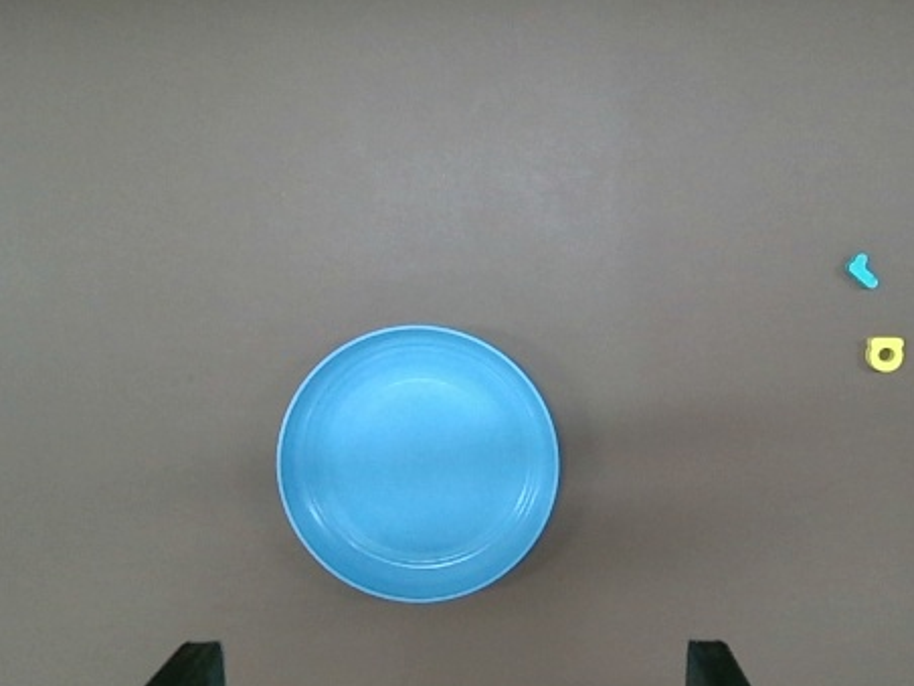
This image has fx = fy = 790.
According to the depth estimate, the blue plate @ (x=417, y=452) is 57.1 centimetres from the camera.
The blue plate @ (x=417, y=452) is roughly 19.9 centimetres across.
